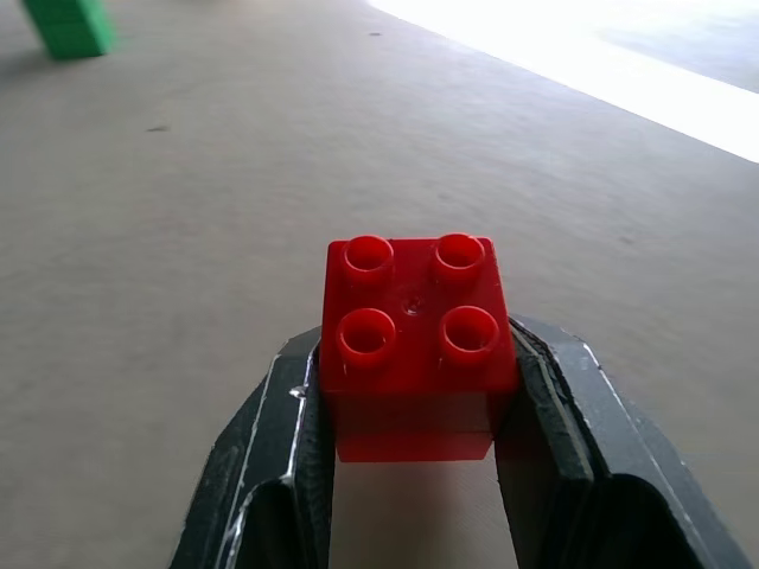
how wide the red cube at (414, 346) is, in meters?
0.030 m.
